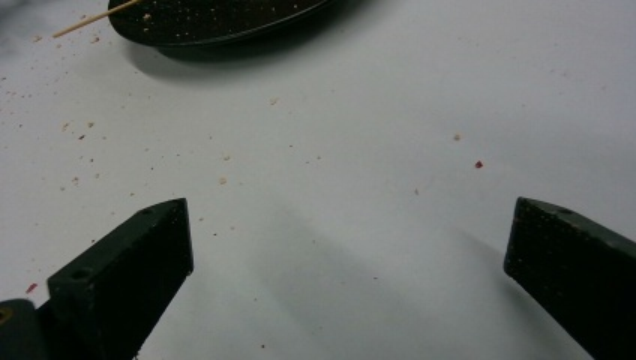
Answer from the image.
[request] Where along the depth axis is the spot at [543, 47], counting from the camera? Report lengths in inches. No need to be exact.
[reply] Maybe 6 in.
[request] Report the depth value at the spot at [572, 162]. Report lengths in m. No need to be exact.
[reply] Maybe 0.12 m.
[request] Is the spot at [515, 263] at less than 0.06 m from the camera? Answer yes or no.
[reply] No
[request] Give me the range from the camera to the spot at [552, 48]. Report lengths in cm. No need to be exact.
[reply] Close to 15 cm.
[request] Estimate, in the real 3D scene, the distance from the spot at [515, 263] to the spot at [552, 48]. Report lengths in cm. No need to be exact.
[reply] About 12 cm apart.
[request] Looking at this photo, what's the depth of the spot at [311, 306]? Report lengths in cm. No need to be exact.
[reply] About 11 cm from the camera.
